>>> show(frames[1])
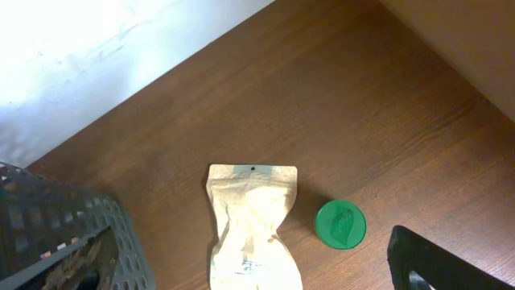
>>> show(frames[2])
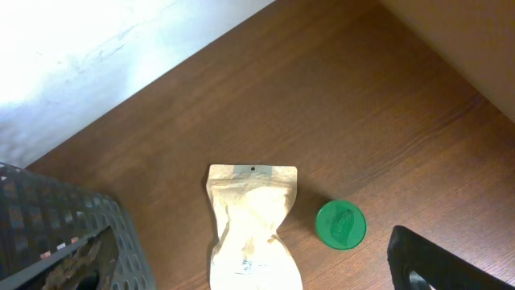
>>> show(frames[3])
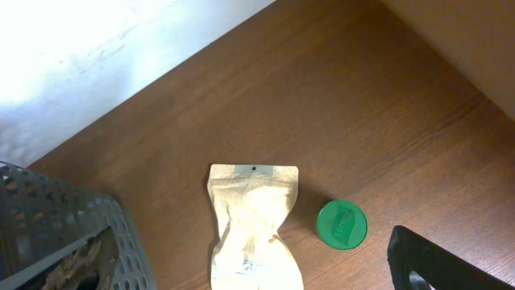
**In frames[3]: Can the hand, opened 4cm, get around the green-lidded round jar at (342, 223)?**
no

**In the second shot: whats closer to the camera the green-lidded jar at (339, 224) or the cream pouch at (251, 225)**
Between the cream pouch at (251, 225) and the green-lidded jar at (339, 224), the nearer to the camera turns out to be the green-lidded jar.

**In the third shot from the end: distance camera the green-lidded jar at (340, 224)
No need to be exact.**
The green-lidded jar at (340, 224) has a depth from the camera of 35cm.

